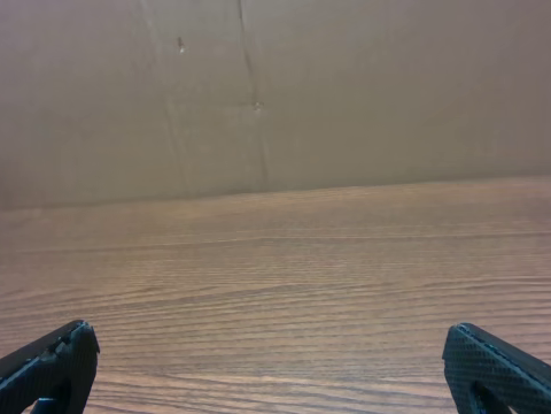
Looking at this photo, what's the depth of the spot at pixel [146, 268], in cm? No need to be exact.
48cm
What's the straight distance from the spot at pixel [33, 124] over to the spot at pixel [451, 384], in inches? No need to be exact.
30in
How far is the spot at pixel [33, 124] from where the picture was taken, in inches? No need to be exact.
25in
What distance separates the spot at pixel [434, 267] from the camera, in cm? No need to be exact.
41cm
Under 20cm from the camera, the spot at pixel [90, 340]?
yes
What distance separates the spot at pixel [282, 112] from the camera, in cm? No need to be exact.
60cm
